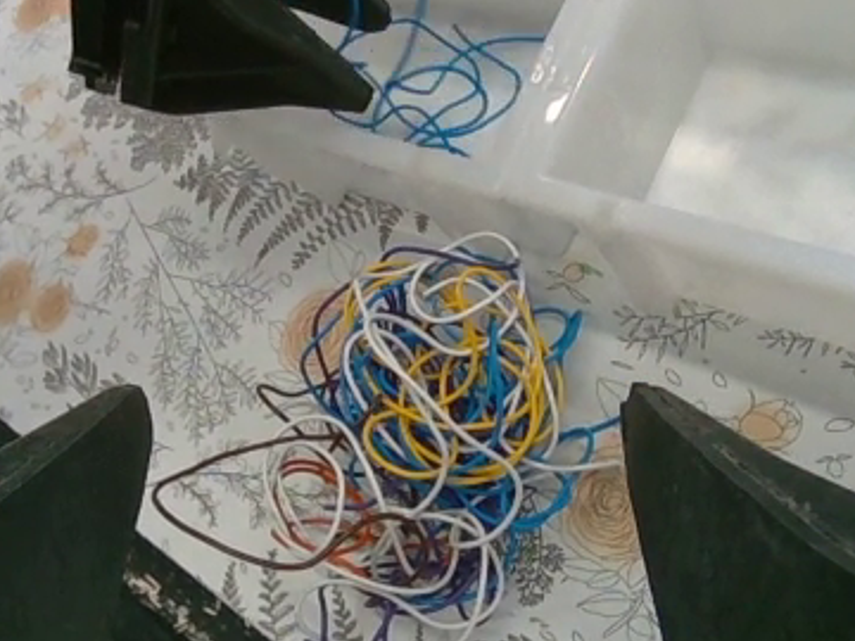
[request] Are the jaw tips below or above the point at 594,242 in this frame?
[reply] The jaw tips appear below the point at 594,242 in the frame.
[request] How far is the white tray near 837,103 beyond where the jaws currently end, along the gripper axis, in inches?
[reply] That'd be 7.2 inches.
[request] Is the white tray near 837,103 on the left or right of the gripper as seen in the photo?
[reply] Right, judging by the image.
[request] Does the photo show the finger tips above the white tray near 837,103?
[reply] No.
